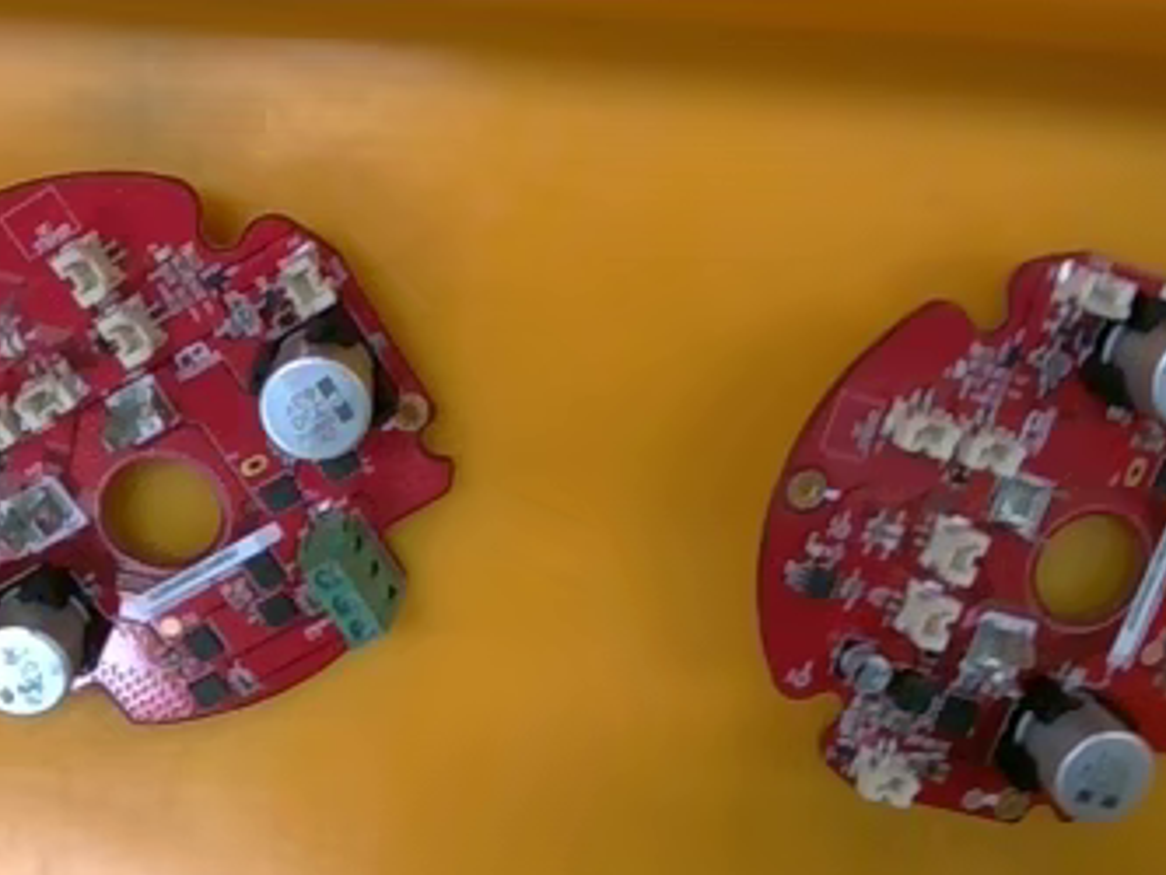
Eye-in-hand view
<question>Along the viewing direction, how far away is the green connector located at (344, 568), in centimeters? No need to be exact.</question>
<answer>21 centimeters.</answer>
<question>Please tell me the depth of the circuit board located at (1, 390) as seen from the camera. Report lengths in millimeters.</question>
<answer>208 millimeters.</answer>
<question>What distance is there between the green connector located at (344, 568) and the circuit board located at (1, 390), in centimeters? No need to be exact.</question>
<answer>6 centimeters.</answer>
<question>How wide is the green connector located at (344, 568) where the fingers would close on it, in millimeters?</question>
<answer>20 millimeters.</answer>
